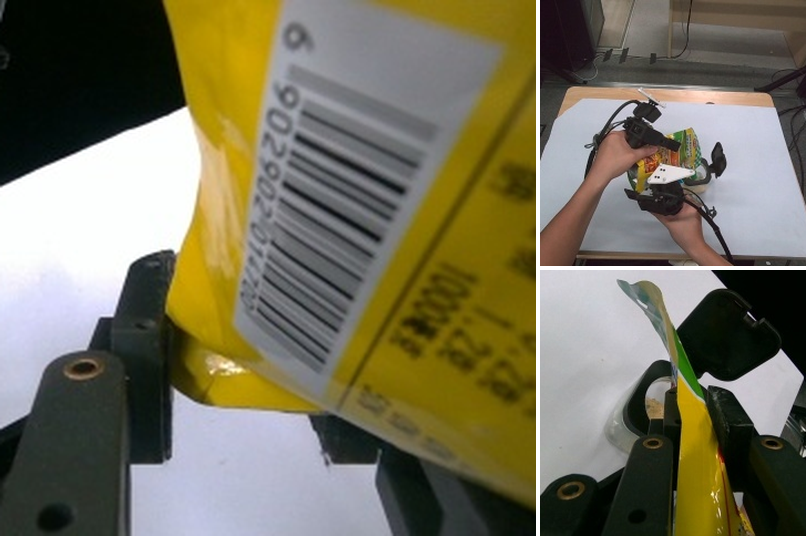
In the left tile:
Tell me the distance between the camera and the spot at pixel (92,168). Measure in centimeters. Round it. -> 35 cm.
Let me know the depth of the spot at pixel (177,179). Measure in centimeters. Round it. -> 33 cm.
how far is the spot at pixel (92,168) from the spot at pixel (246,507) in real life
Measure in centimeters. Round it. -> 27 cm.
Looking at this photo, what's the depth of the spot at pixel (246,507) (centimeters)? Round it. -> 18 cm.
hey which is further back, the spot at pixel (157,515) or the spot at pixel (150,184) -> The spot at pixel (150,184).
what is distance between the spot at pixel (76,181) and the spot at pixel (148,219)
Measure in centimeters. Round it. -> 8 cm.
